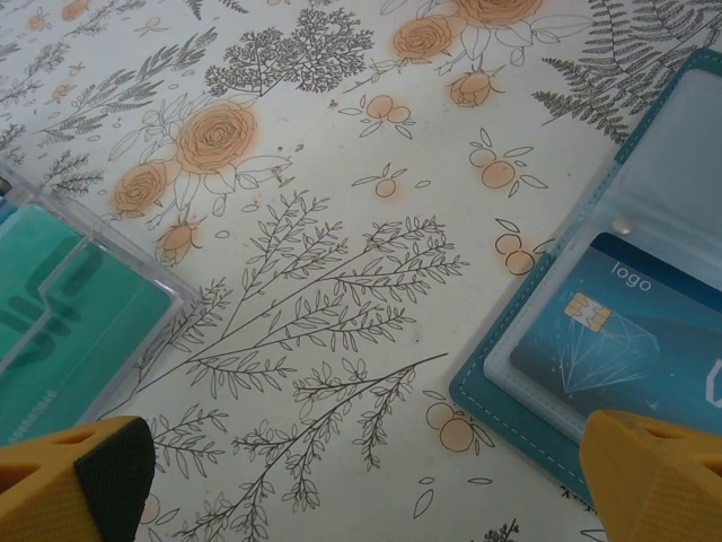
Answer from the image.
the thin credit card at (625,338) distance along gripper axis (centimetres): 3.8
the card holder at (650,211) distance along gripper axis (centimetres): 6.9
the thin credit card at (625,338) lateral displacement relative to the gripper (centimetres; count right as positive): 7.6
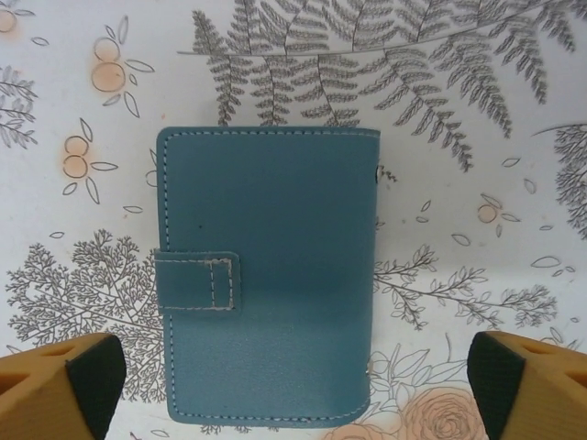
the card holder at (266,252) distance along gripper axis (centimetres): 3.4
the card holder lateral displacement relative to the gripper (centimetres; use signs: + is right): -1.0
